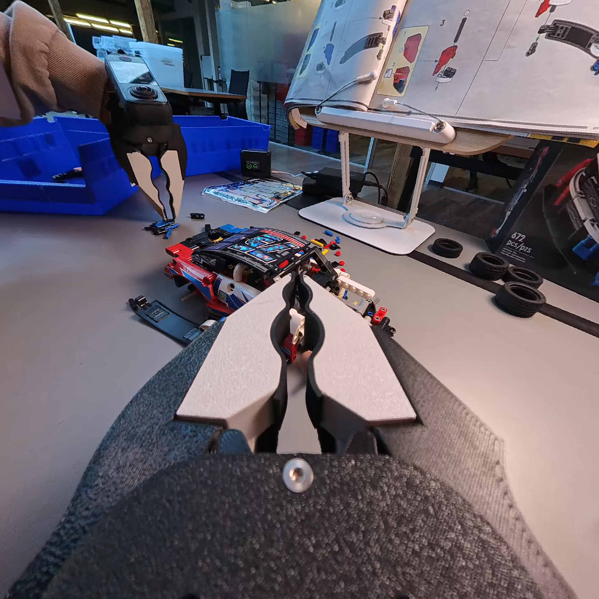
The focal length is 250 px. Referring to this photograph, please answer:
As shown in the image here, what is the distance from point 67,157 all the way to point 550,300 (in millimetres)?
931

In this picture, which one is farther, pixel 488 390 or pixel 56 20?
pixel 56 20

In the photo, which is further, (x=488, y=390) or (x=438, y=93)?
(x=438, y=93)

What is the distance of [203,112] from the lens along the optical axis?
3657 mm

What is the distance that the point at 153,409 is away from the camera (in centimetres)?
6.5

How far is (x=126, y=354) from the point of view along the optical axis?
0.715 ft

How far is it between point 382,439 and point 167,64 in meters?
5.04

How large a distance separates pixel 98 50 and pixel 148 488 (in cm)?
628.5

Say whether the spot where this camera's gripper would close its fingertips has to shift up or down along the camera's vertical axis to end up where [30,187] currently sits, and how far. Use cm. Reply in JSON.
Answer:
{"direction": "up", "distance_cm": 15.0}

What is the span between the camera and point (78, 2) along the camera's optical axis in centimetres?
483.4

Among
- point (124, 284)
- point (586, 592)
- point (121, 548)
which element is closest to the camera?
point (121, 548)

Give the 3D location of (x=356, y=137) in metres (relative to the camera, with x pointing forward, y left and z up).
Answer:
(4.778, -1.088, 3.082)

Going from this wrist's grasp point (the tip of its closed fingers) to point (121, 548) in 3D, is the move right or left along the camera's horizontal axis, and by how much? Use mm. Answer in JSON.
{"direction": "left", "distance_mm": 29}

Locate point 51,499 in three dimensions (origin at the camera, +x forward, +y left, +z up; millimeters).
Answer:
(141, 139, -113)

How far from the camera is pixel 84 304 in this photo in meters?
0.26

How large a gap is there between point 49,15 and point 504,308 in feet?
27.79

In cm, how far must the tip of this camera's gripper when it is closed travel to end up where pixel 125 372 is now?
16.9

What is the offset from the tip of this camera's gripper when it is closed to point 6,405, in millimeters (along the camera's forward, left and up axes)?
(26, 208, -89)

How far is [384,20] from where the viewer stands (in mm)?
316

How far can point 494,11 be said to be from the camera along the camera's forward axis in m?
0.27

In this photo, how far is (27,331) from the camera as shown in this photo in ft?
0.75

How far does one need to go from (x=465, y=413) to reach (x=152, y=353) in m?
0.23

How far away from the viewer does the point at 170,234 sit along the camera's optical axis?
1.276 feet

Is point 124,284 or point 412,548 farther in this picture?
point 124,284

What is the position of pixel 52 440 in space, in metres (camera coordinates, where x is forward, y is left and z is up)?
(0.164, 0.161, -0.092)

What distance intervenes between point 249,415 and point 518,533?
5.8 centimetres

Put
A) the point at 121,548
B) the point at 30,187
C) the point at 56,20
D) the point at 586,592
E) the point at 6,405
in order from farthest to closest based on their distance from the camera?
the point at 56,20
the point at 30,187
the point at 6,405
the point at 586,592
the point at 121,548
